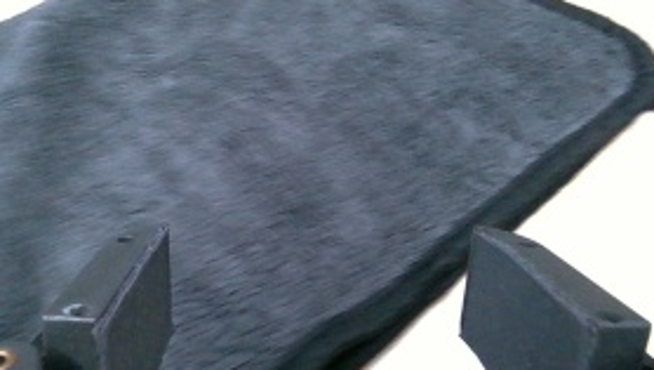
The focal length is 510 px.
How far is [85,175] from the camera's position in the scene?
0.570 feet

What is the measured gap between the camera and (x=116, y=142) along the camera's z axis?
18.2 centimetres

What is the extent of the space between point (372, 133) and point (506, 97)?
5.2 centimetres

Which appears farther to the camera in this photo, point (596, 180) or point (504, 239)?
point (596, 180)

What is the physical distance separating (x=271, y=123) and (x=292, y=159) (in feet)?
0.06

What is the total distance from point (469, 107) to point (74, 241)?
145 mm

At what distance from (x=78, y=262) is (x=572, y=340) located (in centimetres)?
13.7

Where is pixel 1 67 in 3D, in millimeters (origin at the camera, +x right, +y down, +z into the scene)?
(-130, -48, 194)

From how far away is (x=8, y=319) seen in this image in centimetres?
13.9

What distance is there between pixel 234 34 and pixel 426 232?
0.11 m

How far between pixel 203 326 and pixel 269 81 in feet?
0.33

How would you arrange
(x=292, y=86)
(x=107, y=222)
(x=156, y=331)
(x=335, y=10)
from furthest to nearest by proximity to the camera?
(x=335, y=10) > (x=292, y=86) > (x=107, y=222) > (x=156, y=331)

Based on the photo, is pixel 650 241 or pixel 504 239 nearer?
pixel 504 239

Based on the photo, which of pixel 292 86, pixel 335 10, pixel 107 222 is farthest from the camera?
pixel 335 10

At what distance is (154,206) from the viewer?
16.7 centimetres

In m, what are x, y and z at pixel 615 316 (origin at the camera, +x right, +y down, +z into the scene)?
(0.038, 0.017, 0.071)

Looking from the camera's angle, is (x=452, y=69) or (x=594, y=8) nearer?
(x=452, y=69)

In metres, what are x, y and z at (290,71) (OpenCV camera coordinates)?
(-0.015, -0.043, 0.201)

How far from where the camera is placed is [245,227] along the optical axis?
0.533ft

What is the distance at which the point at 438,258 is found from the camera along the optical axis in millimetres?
156

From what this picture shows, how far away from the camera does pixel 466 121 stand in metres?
0.19

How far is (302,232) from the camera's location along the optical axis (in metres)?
0.16

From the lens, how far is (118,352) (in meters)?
0.07
